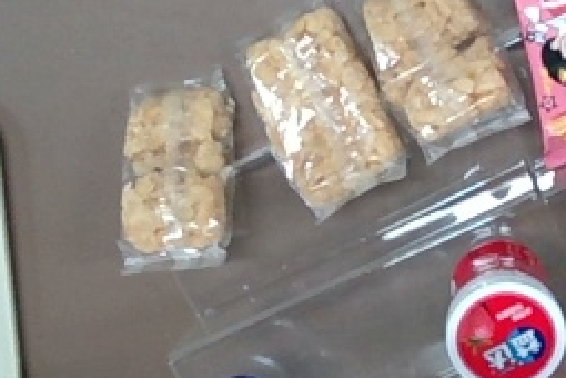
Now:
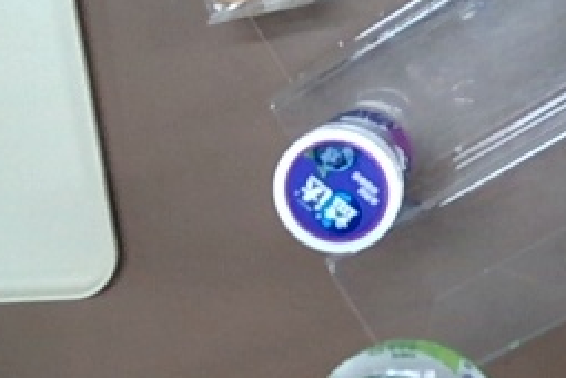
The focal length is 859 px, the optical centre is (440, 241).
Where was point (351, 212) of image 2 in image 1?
out of view
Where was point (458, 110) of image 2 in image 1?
[350, 345]
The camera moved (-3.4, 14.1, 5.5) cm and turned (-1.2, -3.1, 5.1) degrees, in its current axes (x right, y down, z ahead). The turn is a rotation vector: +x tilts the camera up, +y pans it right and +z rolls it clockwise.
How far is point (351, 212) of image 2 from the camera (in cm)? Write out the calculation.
Match in image 1: out of view, so can't triangulate
Depth by eye: about 36.7 cm
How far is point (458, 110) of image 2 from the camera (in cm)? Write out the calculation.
Match in image 1: (350, 345)
Lens distortion: small
With the camera's turn undone = (350, 345) rotated by (1.2, 3.1, -5.1) degrees = (406, 332)
Disparity in y = 332 - 110 = 222 px
Pixels from centre = 332 - 241 = 91 px
Depth = (focal length * move down - pixels from centre * move ahead) / disparity = (859 * 14.1 - 91 * 5.5) / 222 = (12111.9 - 500.5) / 222 = 11611.4 / 222 = 52.3 cm
